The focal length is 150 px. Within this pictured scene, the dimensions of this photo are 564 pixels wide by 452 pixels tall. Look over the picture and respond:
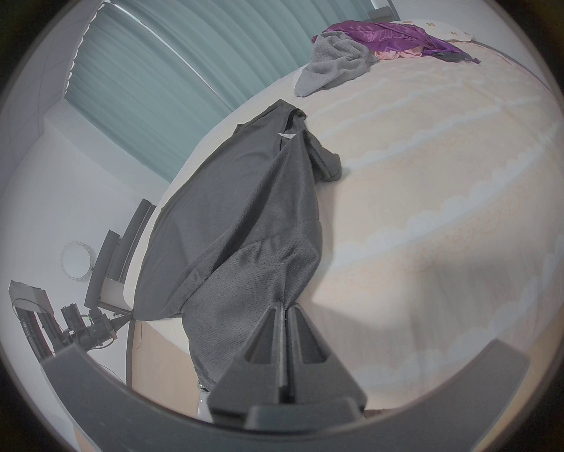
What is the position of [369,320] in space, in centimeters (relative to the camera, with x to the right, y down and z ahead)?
(4.9, 5.3, 7.0)

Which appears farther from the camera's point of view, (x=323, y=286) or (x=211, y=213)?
(x=211, y=213)

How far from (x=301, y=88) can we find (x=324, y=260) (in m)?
0.40

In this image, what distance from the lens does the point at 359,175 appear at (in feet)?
0.39

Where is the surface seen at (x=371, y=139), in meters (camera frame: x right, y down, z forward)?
(0.093, -0.089, 0.130)

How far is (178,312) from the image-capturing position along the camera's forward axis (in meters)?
0.16

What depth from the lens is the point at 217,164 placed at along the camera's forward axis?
32.9 centimetres

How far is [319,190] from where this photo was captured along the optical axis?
133 millimetres

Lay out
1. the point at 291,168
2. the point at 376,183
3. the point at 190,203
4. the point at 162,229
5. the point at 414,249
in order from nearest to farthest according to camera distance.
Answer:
the point at 414,249
the point at 376,183
the point at 291,168
the point at 190,203
the point at 162,229

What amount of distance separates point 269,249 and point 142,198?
8.748 feet

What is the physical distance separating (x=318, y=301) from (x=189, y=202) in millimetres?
335

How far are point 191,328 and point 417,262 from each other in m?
0.21

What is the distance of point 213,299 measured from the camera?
0.430 feet

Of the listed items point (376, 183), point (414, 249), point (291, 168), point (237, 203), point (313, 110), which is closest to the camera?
point (414, 249)

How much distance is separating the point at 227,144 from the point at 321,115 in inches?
9.99

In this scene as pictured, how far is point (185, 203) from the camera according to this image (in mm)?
322

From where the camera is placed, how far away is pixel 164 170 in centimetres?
191.8

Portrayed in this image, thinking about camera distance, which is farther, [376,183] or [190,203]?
[190,203]

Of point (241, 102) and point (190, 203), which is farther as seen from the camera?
point (241, 102)

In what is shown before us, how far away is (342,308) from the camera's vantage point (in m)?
0.08

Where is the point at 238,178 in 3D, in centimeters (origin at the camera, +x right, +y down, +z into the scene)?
(-6.8, -7.4, 23.0)

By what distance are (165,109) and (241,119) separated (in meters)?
1.56

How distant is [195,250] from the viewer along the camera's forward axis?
0.21m
